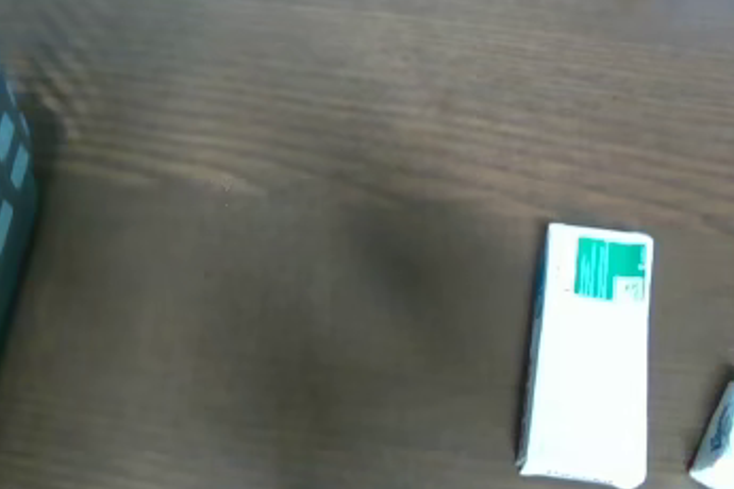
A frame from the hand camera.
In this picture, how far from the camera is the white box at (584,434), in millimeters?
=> 303 mm
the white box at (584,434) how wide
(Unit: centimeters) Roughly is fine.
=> 5 cm
